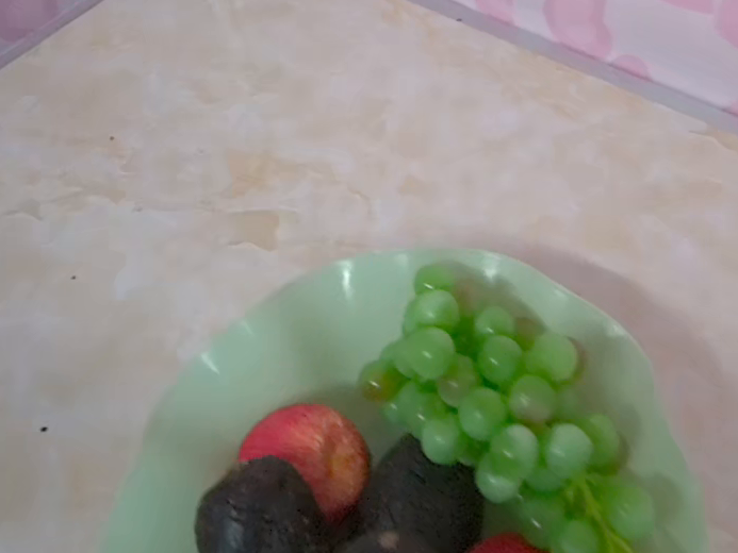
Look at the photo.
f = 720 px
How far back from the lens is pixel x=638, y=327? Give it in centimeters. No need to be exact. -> 37 cm
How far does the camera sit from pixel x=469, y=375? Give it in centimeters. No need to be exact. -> 30 cm
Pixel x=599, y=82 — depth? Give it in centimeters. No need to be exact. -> 47 cm
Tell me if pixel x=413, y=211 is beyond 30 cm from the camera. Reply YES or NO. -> YES
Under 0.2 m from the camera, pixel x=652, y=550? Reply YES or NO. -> NO
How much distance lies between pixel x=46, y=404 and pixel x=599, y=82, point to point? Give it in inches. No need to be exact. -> 15 in
